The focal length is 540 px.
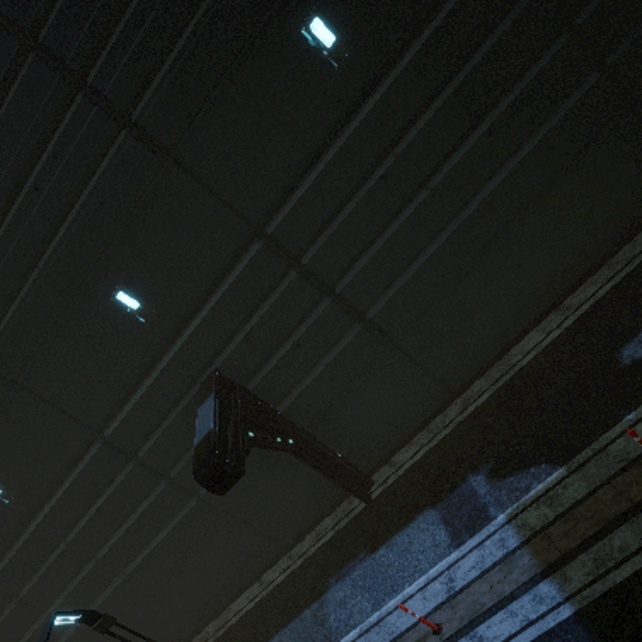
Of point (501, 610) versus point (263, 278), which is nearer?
point (501, 610)

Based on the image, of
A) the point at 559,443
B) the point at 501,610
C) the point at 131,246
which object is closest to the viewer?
the point at 501,610

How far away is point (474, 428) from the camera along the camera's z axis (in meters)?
12.1

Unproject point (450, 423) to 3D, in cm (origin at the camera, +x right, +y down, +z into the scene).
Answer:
(288, 242, 1279)

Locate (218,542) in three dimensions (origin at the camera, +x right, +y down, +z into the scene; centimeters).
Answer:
(-275, 600, 1377)

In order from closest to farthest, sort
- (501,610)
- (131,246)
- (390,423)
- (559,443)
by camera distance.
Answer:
1. (501,610)
2. (559,443)
3. (131,246)
4. (390,423)

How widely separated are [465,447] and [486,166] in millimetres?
5556

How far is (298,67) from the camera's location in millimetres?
10534

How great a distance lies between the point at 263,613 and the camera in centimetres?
1305

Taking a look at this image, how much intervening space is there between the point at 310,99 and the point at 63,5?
4402 mm

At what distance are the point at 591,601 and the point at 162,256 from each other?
9.45 m

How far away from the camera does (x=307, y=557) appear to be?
1329 cm

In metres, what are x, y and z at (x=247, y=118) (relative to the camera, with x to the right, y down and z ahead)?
(-1.43, -3.62, 10.63)

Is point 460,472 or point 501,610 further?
point 460,472

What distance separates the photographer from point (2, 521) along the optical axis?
41.1 feet

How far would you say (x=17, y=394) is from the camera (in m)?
11.5

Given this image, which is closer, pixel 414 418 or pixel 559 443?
pixel 559 443

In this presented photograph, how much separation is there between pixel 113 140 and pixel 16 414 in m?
6.47

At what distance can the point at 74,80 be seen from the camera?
390 inches

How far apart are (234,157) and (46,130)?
3428 millimetres

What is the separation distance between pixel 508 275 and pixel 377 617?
7608 mm

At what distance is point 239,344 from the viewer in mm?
11799

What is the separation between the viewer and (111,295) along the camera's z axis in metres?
11.2
